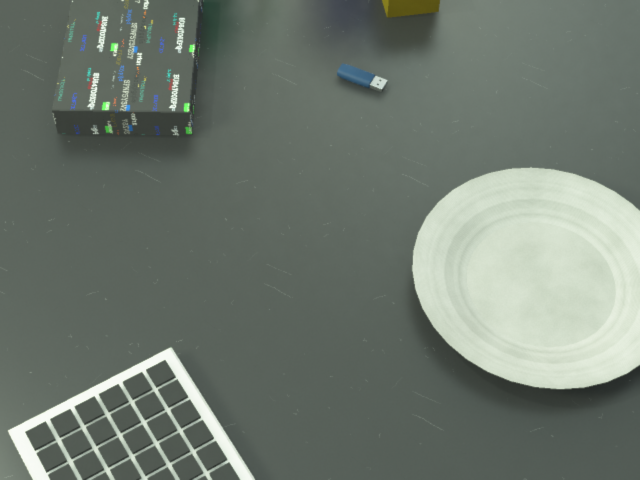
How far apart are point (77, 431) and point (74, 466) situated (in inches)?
1.00

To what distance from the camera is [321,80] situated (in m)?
1.05

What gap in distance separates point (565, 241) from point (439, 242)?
0.340 ft

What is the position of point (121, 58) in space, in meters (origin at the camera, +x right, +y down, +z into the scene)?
(-0.171, -0.156, 1.016)

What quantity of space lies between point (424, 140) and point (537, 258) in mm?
149

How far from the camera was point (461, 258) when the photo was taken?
932mm

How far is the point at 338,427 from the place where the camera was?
85.3cm

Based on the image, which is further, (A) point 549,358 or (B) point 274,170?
(B) point 274,170

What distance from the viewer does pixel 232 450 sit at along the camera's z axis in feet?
2.71

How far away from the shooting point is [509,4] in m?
1.11

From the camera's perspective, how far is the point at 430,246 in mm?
926

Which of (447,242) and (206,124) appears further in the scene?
(206,124)

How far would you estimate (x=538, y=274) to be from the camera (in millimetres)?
928

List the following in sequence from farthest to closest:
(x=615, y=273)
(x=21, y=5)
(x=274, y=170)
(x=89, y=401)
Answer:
(x=21, y=5), (x=274, y=170), (x=615, y=273), (x=89, y=401)

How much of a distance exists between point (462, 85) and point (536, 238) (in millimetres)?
175

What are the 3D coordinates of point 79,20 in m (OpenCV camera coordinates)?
(-0.212, -0.194, 1.041)

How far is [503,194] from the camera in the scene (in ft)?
3.15

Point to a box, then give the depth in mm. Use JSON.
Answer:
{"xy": [129, 67], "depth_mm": 1010}
